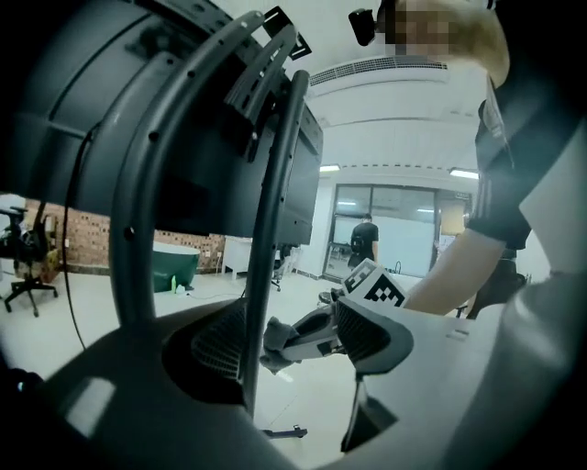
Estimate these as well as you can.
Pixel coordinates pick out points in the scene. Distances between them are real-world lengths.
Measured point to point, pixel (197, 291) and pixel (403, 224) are 435 cm apart.
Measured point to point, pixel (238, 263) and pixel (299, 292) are 129 cm apart.
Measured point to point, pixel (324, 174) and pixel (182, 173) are 404 cm apart.
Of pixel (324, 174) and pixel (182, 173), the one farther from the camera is pixel (324, 174).
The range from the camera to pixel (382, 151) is 228 cm.
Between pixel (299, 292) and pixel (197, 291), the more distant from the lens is pixel (299, 292).
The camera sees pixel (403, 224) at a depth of 285 cm.
